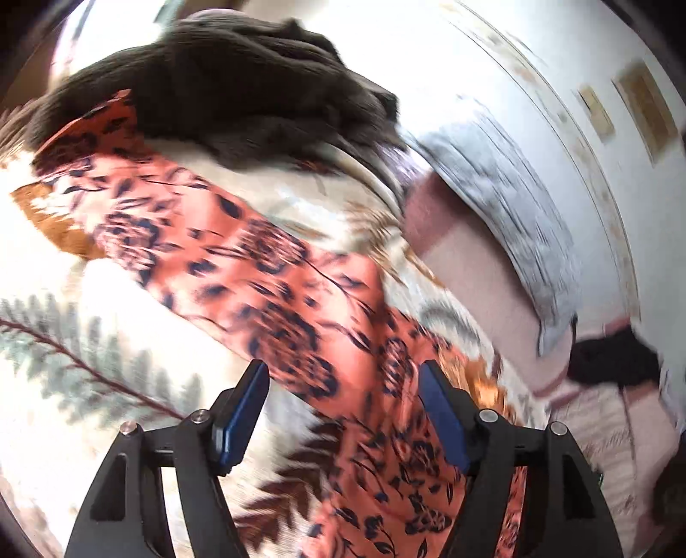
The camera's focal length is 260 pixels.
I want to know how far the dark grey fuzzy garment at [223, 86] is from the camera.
20.3 cm.
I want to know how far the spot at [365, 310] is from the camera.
22.5 cm.
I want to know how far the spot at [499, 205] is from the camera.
39.3 cm.
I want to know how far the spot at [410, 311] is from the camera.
36.0 cm.
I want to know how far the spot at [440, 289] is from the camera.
47.0 cm.
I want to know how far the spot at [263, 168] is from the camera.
28.8 cm.
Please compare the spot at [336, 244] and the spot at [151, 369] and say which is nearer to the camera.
Should be the spot at [151, 369].
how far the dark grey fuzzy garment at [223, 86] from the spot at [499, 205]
Close to 46.2 cm.
